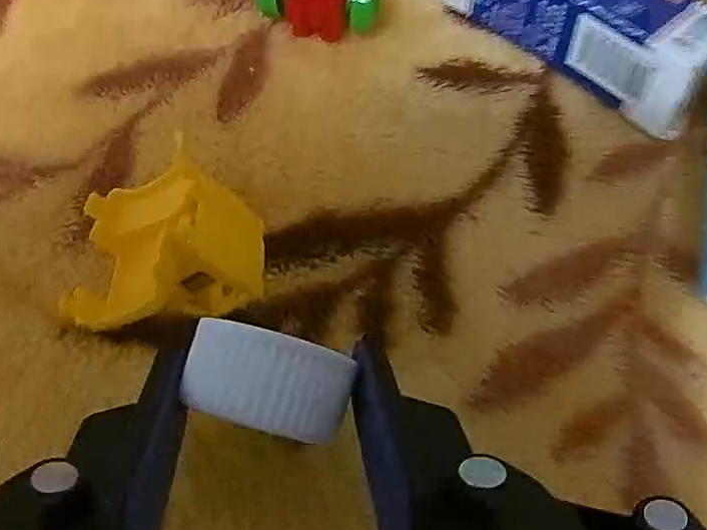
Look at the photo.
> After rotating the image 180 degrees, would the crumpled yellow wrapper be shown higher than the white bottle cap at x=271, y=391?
no
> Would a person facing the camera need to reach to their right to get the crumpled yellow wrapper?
yes
